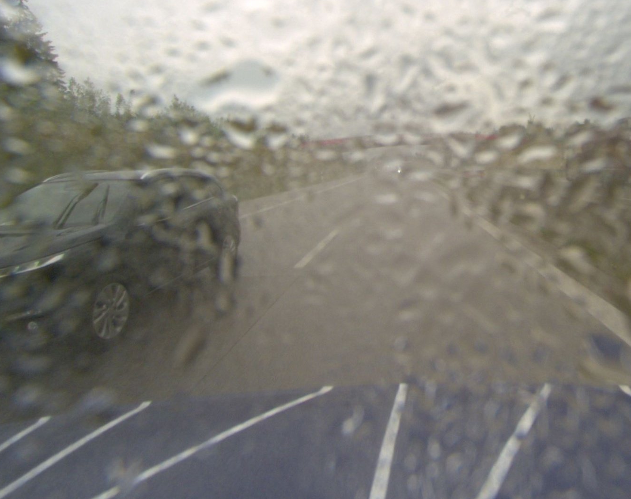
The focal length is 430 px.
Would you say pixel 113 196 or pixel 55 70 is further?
pixel 55 70

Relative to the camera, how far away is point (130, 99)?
1344 inches

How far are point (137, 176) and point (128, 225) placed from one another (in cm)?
1788

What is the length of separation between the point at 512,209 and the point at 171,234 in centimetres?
945

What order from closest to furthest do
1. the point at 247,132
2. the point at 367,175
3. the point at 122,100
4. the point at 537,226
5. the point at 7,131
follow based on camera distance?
the point at 367,175
the point at 537,226
the point at 7,131
the point at 122,100
the point at 247,132

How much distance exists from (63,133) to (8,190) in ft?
28.1

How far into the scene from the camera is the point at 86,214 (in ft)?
20.5

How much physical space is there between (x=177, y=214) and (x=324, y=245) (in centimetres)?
392

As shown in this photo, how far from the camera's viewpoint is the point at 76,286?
394cm

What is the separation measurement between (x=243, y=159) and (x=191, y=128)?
5.30 metres

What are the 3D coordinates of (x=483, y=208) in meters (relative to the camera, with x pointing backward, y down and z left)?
(-14.00, -1.34, -5.83)

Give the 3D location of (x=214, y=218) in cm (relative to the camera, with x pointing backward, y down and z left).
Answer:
(-629, -46, 130)

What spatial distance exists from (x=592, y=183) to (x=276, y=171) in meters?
31.2

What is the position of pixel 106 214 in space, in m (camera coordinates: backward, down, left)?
(-5.98, -0.49, 2.48)

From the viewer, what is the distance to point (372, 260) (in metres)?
7.67

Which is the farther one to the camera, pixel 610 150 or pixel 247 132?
pixel 247 132

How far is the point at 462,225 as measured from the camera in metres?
10.7

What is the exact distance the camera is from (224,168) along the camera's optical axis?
35.1 m

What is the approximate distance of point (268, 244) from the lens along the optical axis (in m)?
9.56

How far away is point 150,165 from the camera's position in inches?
1035

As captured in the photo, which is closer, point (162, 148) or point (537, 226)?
point (537, 226)

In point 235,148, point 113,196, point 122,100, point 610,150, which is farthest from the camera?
point 235,148

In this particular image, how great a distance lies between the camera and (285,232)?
1145 cm
